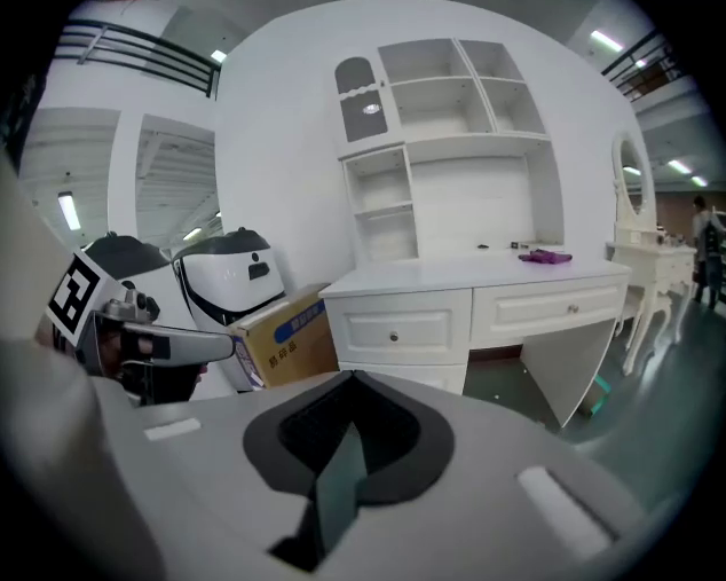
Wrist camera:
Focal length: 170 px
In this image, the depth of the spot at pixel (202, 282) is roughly 62.4 cm.
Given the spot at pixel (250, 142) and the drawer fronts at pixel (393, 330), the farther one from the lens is the spot at pixel (250, 142).
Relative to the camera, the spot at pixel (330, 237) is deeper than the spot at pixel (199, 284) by 37.9 cm.
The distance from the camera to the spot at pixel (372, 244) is 95.7 cm.
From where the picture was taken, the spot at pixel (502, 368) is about 89.2 cm away.
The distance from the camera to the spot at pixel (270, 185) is 100.7 cm.
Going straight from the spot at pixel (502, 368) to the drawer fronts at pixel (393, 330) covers 101.6 cm.
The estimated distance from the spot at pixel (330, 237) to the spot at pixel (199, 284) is 73.8 cm.
